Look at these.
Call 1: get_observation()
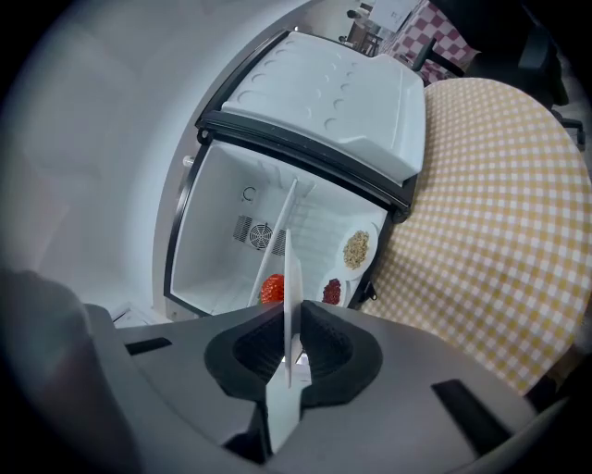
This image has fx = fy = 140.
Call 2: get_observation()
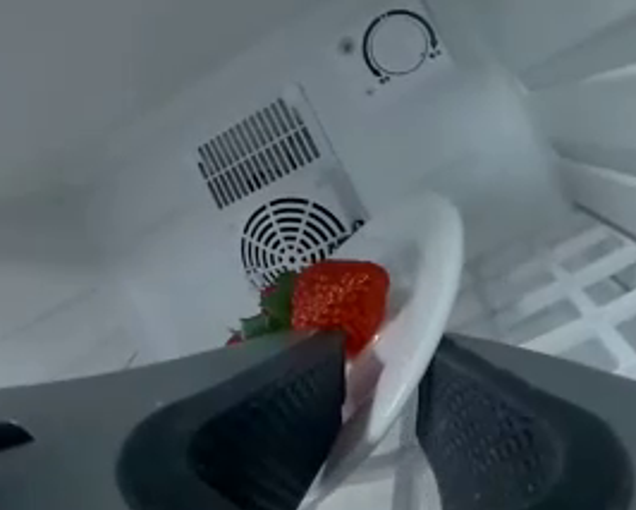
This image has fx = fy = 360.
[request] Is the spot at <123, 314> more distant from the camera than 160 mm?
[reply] yes
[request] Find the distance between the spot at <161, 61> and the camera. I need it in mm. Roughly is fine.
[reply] about 167 mm
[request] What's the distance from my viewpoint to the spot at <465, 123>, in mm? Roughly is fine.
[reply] about 193 mm
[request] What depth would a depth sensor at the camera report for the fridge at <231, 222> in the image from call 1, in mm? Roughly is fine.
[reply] about 460 mm
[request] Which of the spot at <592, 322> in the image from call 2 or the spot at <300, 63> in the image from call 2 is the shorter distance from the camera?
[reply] the spot at <592, 322> in the image from call 2
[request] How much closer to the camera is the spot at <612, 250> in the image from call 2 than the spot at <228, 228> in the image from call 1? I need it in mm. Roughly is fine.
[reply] 331 mm
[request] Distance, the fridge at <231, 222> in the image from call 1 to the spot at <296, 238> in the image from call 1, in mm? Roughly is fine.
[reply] about 236 mm
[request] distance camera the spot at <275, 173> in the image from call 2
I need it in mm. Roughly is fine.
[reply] about 240 mm
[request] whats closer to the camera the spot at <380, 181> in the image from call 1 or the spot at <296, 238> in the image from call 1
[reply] the spot at <380, 181> in the image from call 1
